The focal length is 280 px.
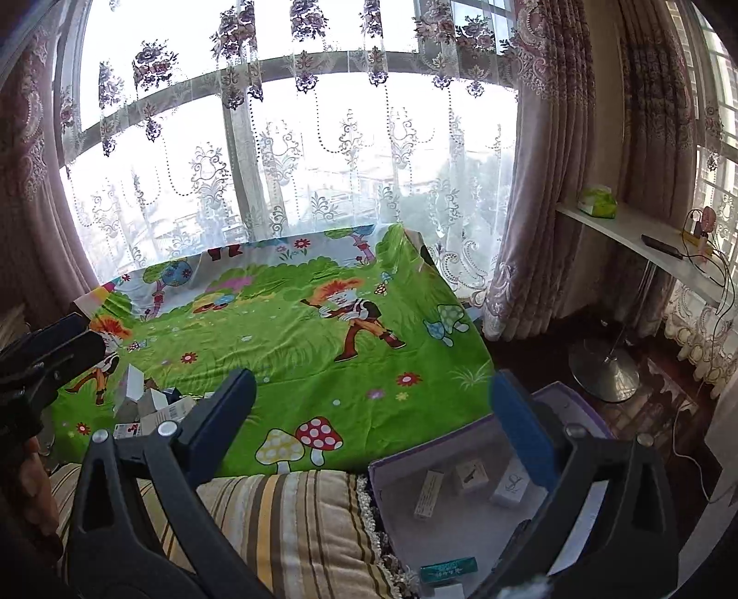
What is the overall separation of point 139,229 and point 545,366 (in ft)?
5.459

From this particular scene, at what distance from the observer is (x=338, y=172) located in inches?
30.74

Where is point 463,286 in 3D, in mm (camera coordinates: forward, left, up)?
(1168, -385, -2)

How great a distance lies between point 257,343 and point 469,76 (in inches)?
39.76

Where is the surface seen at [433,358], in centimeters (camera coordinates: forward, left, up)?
(41.8, -9.2, -11.1)

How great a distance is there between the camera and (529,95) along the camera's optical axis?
0.651 metres

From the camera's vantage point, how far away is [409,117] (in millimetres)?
744

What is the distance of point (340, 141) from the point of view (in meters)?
0.735

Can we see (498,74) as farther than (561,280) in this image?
No

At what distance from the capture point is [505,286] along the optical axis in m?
1.016

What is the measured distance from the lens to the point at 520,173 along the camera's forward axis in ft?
2.671

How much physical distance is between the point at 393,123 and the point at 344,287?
509 millimetres

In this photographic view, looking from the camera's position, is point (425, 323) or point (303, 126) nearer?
point (425, 323)

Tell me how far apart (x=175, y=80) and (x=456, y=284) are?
124.2 cm

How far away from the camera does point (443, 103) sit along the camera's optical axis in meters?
0.742

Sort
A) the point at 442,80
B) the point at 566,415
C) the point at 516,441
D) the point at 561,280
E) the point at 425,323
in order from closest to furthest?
the point at 516,441 → the point at 566,415 → the point at 425,323 → the point at 442,80 → the point at 561,280

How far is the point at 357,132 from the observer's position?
734 millimetres
